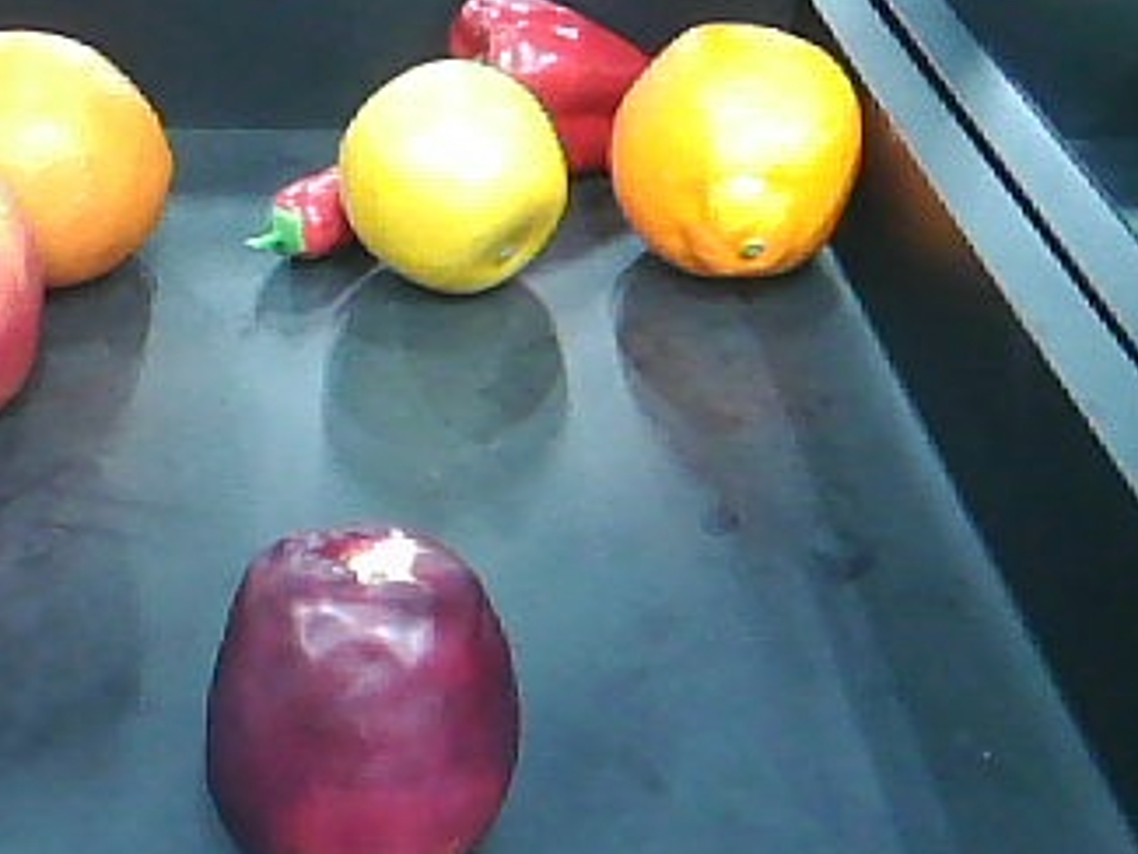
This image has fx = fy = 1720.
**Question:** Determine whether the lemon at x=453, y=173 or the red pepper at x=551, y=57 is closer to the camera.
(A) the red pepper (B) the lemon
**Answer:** B

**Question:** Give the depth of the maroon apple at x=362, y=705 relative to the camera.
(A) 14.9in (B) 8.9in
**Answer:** A

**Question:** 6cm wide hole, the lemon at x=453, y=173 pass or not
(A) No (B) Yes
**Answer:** A

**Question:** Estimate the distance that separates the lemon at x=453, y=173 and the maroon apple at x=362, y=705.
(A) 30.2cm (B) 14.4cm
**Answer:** A

